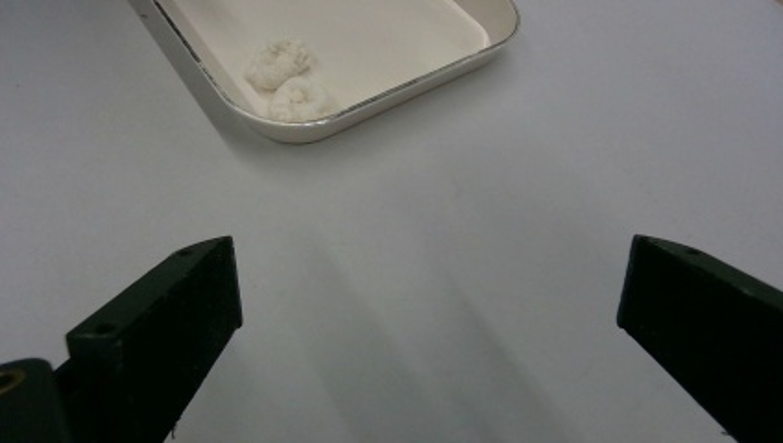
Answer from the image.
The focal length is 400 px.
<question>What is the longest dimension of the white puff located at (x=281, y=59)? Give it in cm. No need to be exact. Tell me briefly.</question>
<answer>close to 3 centimeters</answer>
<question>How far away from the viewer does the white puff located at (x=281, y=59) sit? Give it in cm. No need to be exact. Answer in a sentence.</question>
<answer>I'd say 17 centimeters.</answer>
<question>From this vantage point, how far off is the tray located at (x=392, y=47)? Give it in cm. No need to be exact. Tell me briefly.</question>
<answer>Somewhere near 19 centimeters.</answer>
